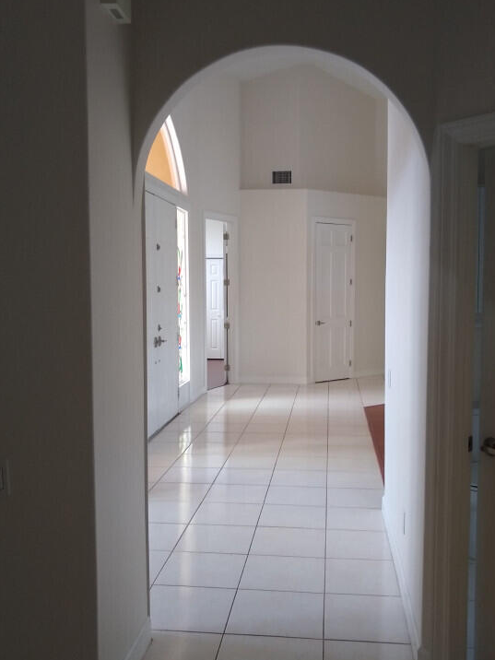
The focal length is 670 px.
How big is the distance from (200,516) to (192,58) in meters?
2.96

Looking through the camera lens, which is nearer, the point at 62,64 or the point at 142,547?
the point at 62,64

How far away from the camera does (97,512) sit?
2.33m

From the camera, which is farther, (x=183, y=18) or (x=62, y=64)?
(x=183, y=18)

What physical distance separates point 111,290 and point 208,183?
656 cm

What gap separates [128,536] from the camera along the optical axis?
2730mm

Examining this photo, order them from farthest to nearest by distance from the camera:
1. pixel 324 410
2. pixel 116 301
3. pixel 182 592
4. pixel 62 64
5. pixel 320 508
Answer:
1. pixel 324 410
2. pixel 320 508
3. pixel 182 592
4. pixel 116 301
5. pixel 62 64

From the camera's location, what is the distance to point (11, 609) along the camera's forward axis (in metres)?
2.29

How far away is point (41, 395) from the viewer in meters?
2.26

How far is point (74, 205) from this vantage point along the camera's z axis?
7.28 ft

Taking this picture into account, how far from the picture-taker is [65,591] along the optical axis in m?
2.31

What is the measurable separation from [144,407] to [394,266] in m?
1.81

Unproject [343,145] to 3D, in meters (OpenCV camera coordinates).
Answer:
(1.48, -2.86, 10.28)

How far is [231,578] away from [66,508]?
1566 mm

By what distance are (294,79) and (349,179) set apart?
1719mm

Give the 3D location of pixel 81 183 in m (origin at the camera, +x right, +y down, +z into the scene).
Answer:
(-0.55, -0.49, 2.22)

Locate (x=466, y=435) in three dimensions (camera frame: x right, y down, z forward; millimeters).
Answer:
(872, 419, 2646)

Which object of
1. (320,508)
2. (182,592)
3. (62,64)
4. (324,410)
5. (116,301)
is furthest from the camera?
(324,410)

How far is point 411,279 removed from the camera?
3.18 m

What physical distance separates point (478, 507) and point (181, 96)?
2.14 meters

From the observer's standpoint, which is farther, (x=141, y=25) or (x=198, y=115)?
(x=198, y=115)

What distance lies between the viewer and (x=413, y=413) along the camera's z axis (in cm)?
310

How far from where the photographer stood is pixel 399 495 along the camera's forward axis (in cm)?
366
